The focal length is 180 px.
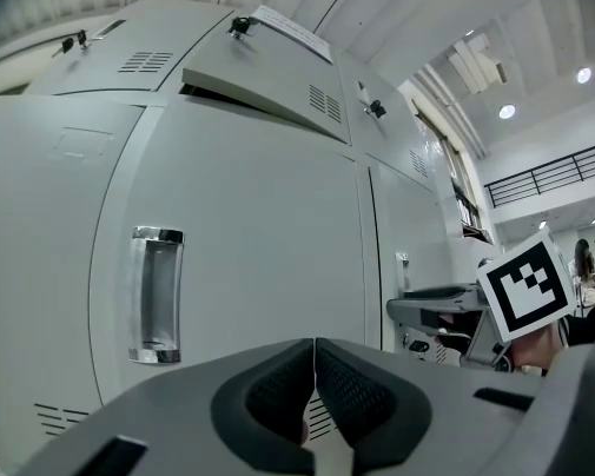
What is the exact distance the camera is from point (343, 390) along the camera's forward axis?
0.069m

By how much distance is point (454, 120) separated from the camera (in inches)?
132.30

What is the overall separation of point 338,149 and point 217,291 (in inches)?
9.81

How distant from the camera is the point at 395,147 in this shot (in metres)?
0.345

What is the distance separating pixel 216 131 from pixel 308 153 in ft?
0.373

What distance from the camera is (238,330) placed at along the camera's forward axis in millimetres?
140

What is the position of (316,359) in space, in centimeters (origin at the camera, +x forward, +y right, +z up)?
(9.5, 1.1, -7.5)

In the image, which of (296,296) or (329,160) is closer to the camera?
(296,296)

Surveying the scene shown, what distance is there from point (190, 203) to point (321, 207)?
0.456 ft

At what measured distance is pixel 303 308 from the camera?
0.172 meters

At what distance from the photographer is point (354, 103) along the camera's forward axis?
0.319 metres

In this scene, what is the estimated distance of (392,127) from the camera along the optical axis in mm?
370

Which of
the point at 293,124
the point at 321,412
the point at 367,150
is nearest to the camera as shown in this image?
the point at 321,412

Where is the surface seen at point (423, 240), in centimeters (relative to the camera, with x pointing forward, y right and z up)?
(30.4, 24.8, -0.3)

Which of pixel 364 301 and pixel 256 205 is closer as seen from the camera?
pixel 256 205

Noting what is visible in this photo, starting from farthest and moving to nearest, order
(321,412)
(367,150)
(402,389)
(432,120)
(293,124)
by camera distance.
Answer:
(432,120) > (367,150) > (293,124) > (321,412) > (402,389)

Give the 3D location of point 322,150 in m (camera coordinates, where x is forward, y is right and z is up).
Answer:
(0.237, 0.033, 0.124)

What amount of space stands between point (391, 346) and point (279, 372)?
0.714 feet

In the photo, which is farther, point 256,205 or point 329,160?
point 329,160

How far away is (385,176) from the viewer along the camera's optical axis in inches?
11.59

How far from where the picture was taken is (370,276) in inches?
8.76

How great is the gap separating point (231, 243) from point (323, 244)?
3.90 inches

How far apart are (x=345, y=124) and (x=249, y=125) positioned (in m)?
0.177
